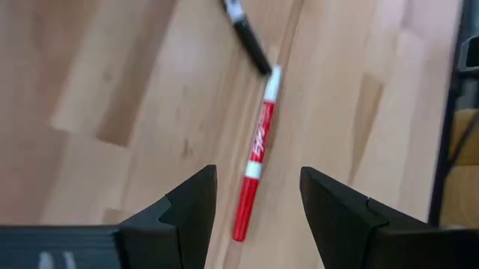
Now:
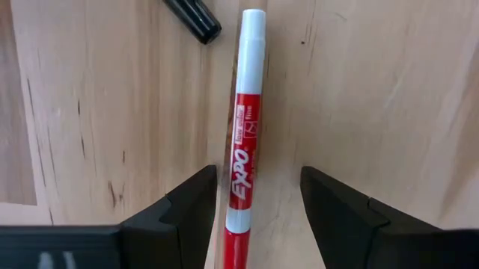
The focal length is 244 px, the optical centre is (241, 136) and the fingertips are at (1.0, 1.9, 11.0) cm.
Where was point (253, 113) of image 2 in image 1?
[270, 110]
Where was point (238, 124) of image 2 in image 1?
[262, 113]
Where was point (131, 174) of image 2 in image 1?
[202, 137]
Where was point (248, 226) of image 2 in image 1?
[260, 176]
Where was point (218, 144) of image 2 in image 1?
[255, 123]
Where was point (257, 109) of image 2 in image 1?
[272, 109]
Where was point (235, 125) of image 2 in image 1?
[260, 114]
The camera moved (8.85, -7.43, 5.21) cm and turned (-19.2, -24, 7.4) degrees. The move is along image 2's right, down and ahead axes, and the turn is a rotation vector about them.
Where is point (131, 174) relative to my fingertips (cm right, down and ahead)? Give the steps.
In image 1: (202, 137)
Lens distortion: small
Without the rotation = (202, 137) rotated by (19.2, 24, -7.4) degrees = (302, 49)
Shift in x = 302 − 131 = 171 px
Pixels from centre = 302 − 241 = 61 px
Depth = (focal length × move right − pixels from centre × move ahead) / shift = (244 × 8.85 − 61 × 5.21) / 171 = (2159.4 − 317.81) / 171 = 1841.59 / 171 = 10.8 cm
Right of the camera = (x − centre x) × depth / focal length = (131 − 241) × 10.8 / 244 = -4.9 cm
Down from the camera = (y − centre y) × depth / focal length = (174 − 136) × 10.8 / 244 = 1.7 cm
Offset = (right, down, depth) − fingertips = (-4.9, 1.7, 10.8) − (1.0, 1.9, 11.0) = (-5.9, -0.2, -0.2) cm
Is that point where the fingertips would close? no
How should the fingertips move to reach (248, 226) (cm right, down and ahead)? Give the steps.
In image 1: (260, 176)
Lens distortion: small
Without the rotation = (260, 176) rotated by (19.2, 24, -7.4) degrees = (375, 82)
Shift in y = 82 − 226 = -144 px
Pixels from centre = 82 − 136 = -54 px
Depth = (focal length × move down − pixels from centre × move ahead) / shift = (244 × (-7.43) − (-54) × 5.21) / (-144) = (-1812.92 − (-281.34)) / (-144) = -1531.58 / (-144) = 10.6 cm
Right of the camera = (x − centre x) × depth / focal length = (248 − 241) × 10.6 / 244 = 0.3 cm
Down from the camera = (y − centre y) × depth / focal length = (226 − 136) × 10.6 / 244 = 3.9 cm
Offset = (right, down, depth) − fingertips = (0.3, 3.9, 10.6) − (1.0, 1.9, 11.0) = (-0.7, 2.0, -0.4) cm
Is that point where the fingertips would close? maybe
